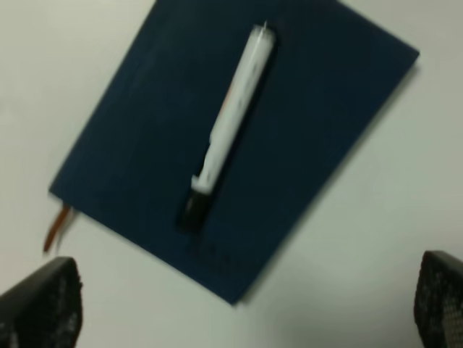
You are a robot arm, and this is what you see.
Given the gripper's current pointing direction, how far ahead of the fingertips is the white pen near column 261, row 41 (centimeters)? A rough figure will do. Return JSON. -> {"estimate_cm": 18}
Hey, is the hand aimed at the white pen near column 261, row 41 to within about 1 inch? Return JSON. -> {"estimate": false}
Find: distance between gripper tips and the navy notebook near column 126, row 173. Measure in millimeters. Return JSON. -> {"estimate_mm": 188}
